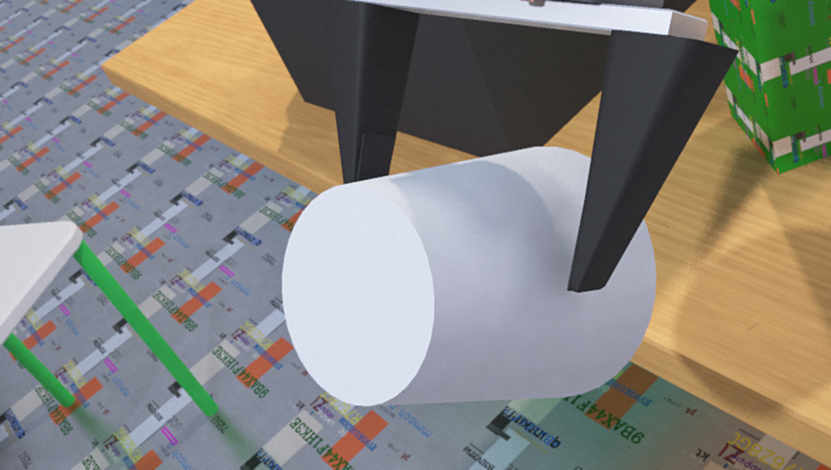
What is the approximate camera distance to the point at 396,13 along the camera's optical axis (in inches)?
10.65

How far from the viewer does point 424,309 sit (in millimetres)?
211

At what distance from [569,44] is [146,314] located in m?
1.574

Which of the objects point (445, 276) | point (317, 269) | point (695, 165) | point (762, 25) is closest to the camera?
point (445, 276)

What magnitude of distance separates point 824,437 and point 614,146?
240 millimetres

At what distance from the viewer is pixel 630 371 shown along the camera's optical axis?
1.374 m

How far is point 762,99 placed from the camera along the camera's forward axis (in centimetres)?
47.4

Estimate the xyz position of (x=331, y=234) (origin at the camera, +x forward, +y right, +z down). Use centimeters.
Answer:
(23.2, -2.2, 0.0)

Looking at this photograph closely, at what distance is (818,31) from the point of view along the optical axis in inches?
17.67

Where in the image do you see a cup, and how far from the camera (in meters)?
(461,285), 0.214 meters

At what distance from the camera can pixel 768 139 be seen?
1.612 feet

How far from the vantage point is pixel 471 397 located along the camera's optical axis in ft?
0.793

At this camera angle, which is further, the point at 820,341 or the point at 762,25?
the point at 762,25

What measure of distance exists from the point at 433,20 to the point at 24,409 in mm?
1649

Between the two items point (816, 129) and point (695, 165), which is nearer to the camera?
point (816, 129)

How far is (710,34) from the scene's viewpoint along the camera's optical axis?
2.058 feet

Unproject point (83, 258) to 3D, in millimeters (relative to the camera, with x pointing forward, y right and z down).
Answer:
(1408, -520, 36)

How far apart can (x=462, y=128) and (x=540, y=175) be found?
1.194 feet
